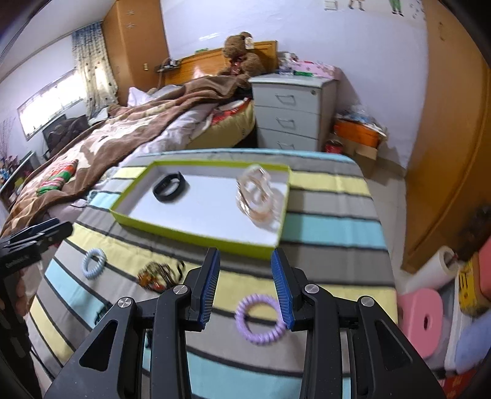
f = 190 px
How much jaw opening does the black wristband require?
=> 6.1 cm
I'm wondering how far the lime-green tray seen at [196, 236] is from the black wristband seen at [169, 186].
=> 16.2 cm
Which one is less deep in the scene, the dark hair clip or the black wristband?
=> the dark hair clip
